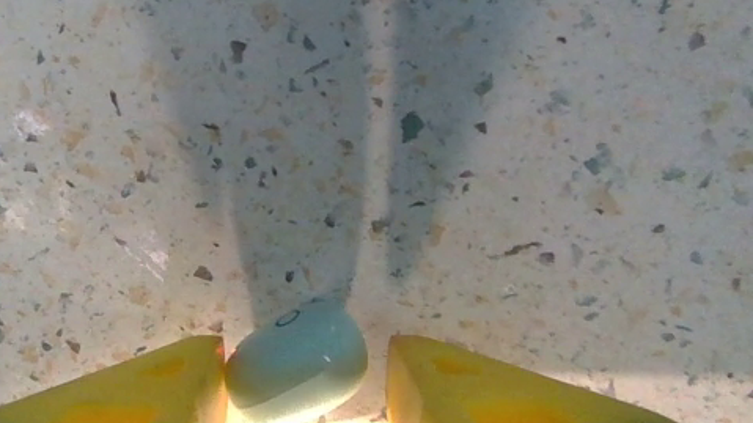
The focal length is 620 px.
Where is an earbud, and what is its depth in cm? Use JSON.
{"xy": [296, 368], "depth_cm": 8.8}
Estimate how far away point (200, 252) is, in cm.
9.8
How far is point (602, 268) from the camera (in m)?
0.091
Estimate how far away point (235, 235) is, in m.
0.097
